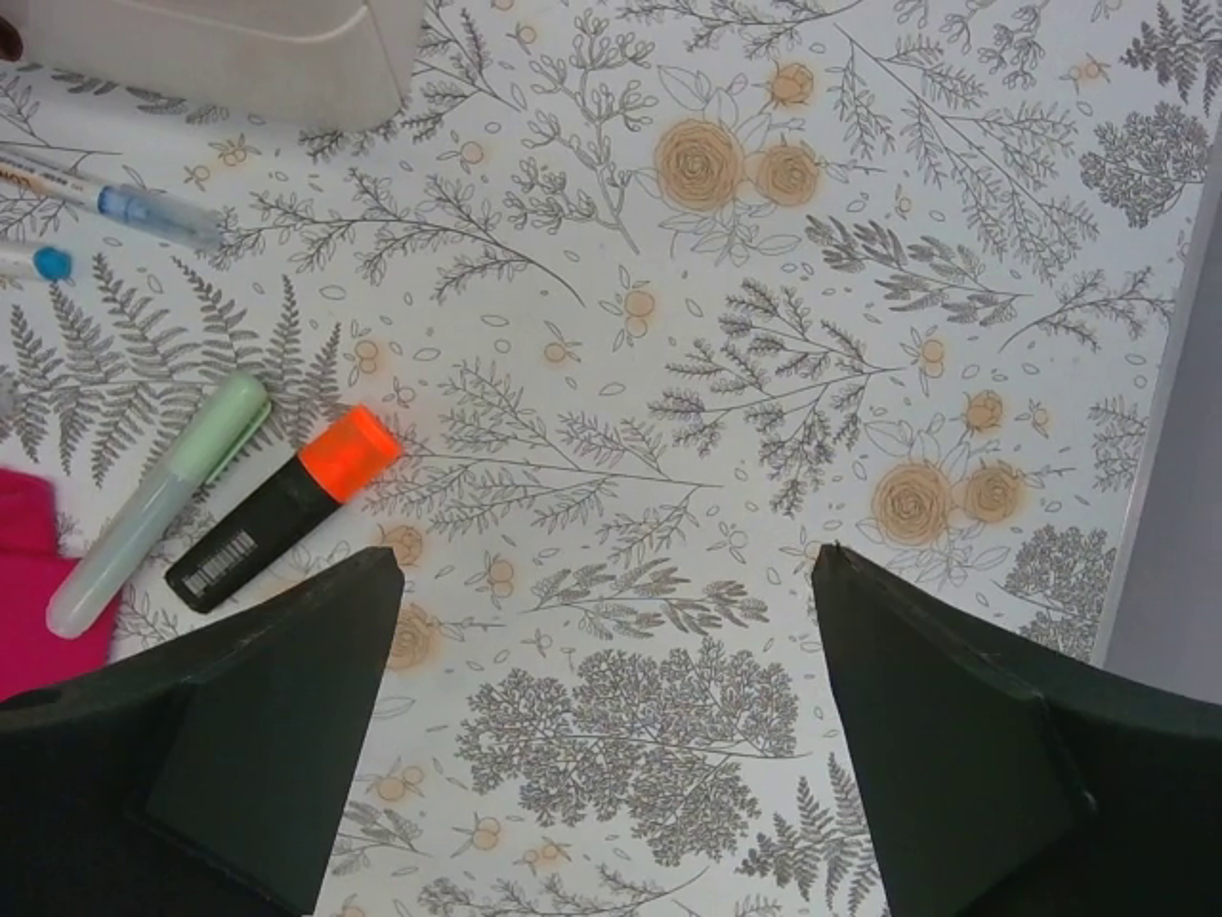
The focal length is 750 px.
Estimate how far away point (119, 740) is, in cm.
6.6
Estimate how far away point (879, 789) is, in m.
0.114
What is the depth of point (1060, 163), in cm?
34.8
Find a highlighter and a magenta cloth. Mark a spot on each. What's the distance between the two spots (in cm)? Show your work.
Highlighter: at (354, 449), depth ~ 29.9 cm
Magenta cloth: at (35, 660), depth ~ 29.0 cm
Difference in the image plane ~ 14.8 cm
Depth difference = 29.9 - 29.0 = 0.9 cm
Total distance = sqrt(difference in the image plane**2 + depth difference**2) = sqrt(14.8**2 + 0.9**2) = 14.8 cm
